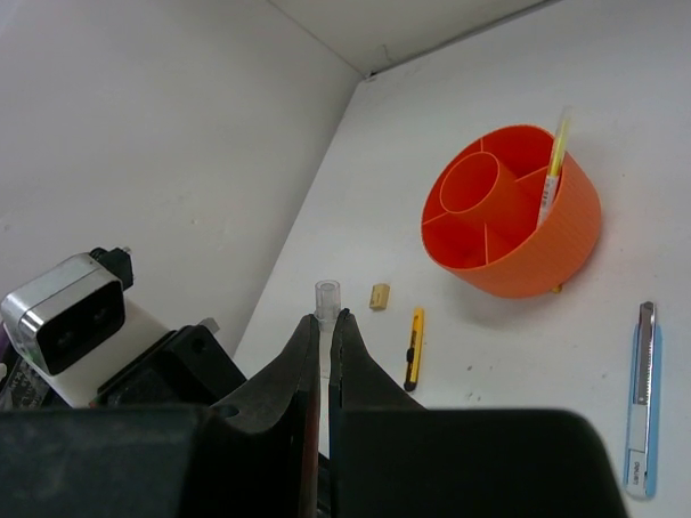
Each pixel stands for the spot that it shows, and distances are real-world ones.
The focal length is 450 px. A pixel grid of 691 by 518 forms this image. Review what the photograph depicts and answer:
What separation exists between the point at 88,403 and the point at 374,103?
0.78m

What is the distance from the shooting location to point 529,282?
0.39 metres

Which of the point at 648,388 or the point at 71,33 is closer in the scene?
the point at 648,388

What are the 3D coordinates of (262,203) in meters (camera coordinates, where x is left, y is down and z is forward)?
(0.167, -0.111, 0.914)

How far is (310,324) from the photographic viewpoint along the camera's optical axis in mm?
129

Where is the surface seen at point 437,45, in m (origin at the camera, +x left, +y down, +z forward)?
(-0.164, -0.383, 0.807)

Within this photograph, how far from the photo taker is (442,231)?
1.480ft

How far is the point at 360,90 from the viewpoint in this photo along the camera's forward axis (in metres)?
0.94

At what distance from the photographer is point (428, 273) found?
559mm

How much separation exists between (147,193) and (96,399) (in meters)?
0.67

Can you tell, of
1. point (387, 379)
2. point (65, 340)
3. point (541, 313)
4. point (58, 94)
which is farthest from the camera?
point (58, 94)

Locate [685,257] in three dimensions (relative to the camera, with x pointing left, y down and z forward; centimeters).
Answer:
(-26.5, -0.1, 34.5)

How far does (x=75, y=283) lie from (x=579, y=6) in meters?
0.63

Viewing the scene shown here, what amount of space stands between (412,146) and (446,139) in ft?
0.24

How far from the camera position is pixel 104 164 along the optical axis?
76.4 cm

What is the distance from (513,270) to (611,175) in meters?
0.15

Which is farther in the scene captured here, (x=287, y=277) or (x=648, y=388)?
(x=287, y=277)

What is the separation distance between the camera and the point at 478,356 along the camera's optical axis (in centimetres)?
45.2

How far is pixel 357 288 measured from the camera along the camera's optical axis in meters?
0.66

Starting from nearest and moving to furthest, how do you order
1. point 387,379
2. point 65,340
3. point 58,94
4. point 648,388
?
point 387,379 < point 65,340 < point 648,388 < point 58,94

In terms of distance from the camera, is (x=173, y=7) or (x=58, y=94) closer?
(x=58, y=94)

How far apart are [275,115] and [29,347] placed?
79.5cm

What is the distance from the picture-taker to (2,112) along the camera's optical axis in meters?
0.69
